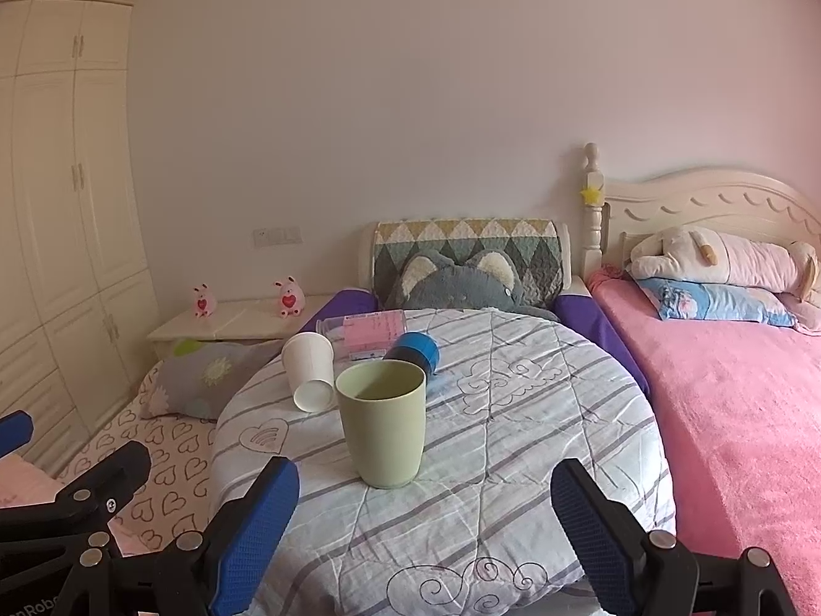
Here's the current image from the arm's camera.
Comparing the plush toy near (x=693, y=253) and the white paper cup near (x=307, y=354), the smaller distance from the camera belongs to the white paper cup.
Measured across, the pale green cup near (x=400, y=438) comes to 70 millimetres.
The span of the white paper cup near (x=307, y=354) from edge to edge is 60 millimetres.
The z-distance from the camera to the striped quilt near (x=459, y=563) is 264 millimetres.
